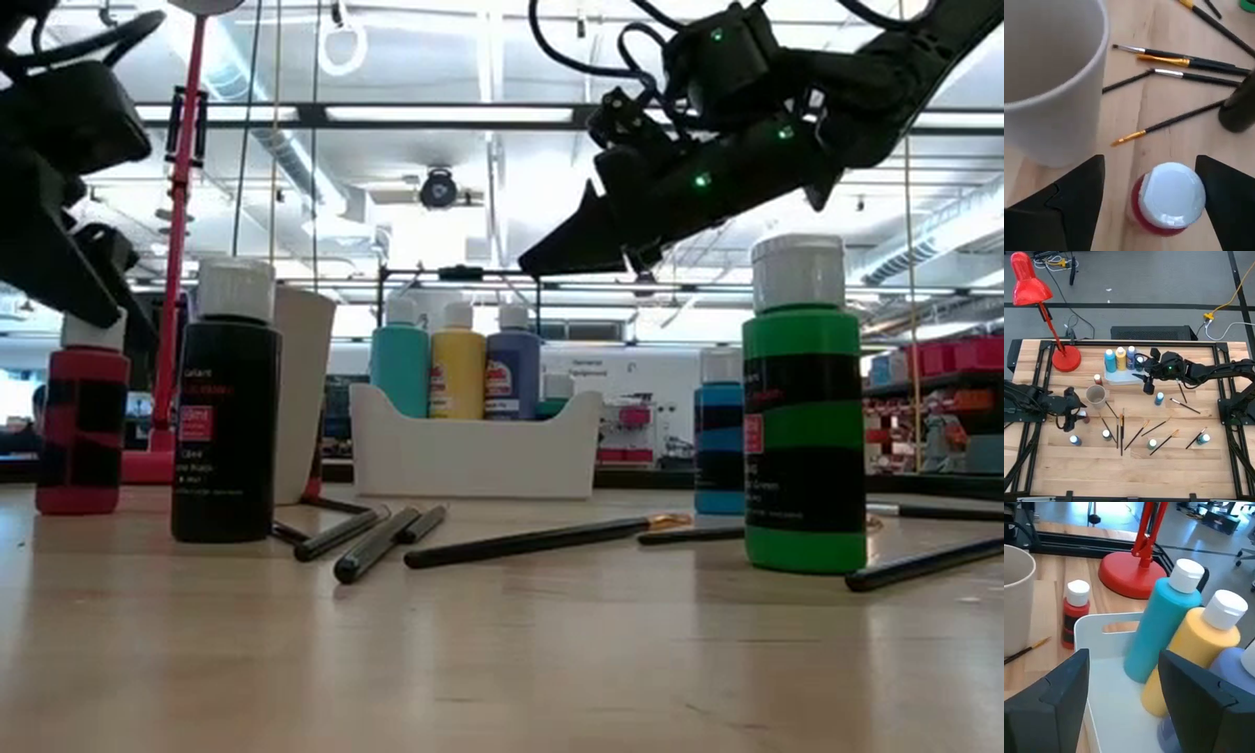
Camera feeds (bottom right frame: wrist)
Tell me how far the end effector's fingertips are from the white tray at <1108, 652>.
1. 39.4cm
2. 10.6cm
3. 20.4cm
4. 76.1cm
3
